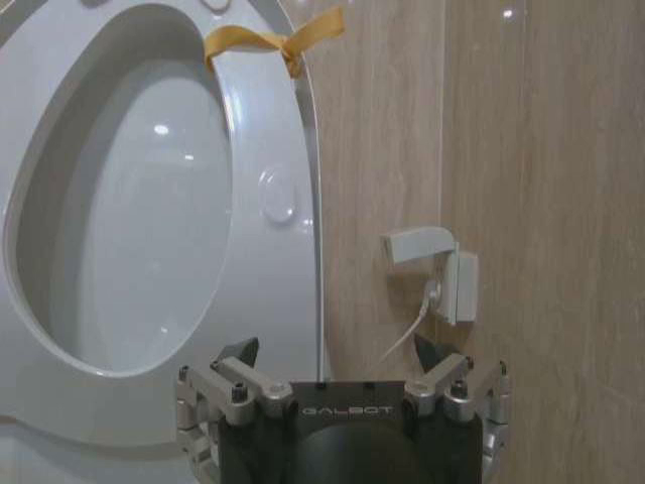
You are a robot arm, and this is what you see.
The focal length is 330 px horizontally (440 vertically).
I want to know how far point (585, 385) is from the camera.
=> approx. 384 mm
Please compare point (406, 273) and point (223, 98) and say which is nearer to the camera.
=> point (223, 98)
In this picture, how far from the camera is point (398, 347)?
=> approx. 612 mm
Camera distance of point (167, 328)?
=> approx. 339 mm
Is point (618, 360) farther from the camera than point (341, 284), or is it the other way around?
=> point (341, 284)
